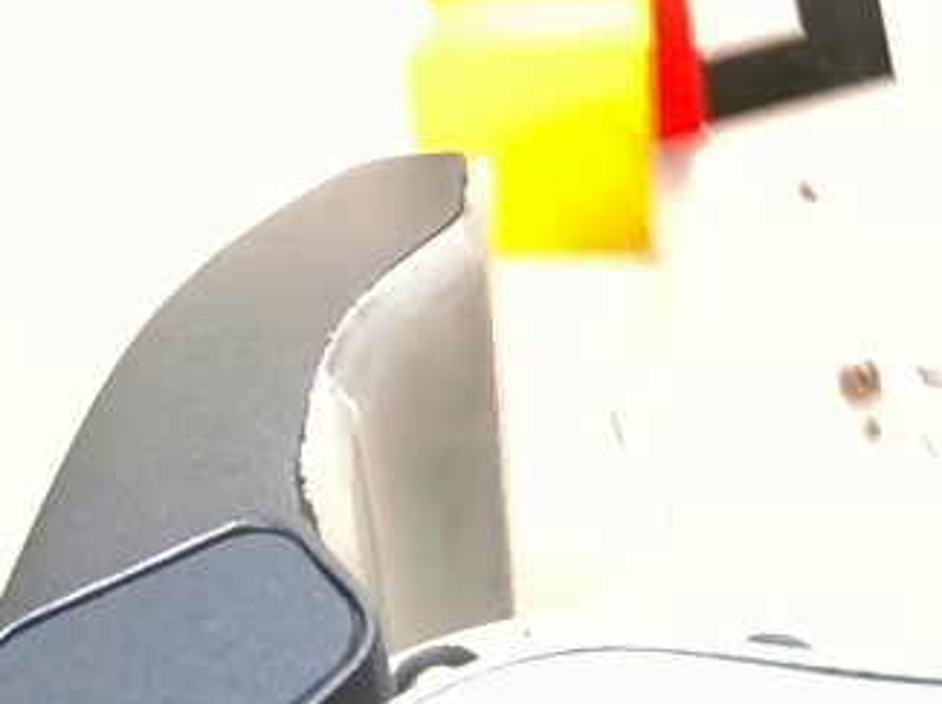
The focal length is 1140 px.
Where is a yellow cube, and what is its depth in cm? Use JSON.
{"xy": [534, 68], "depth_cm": 18.1}
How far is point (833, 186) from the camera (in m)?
0.27
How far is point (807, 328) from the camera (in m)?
0.28
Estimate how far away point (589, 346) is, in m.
0.30
